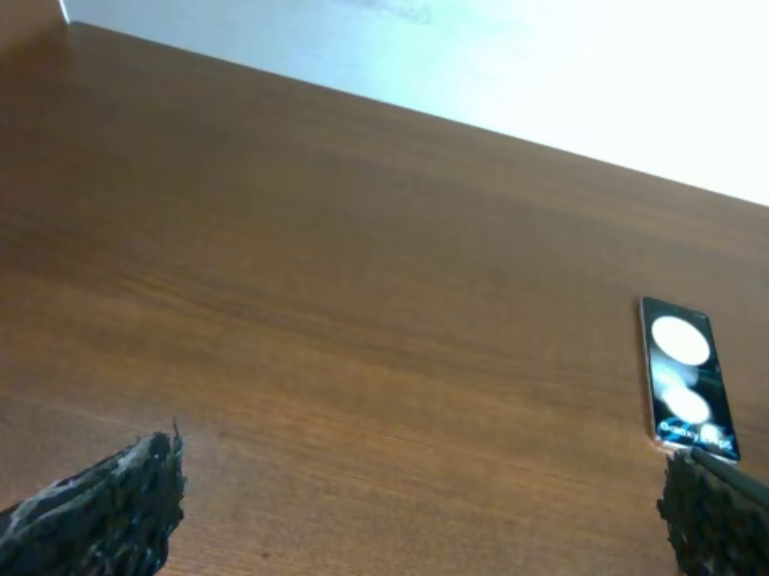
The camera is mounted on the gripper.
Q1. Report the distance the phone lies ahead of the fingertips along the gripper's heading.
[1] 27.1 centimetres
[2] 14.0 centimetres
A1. [1]

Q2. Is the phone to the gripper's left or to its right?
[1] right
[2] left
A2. [1]

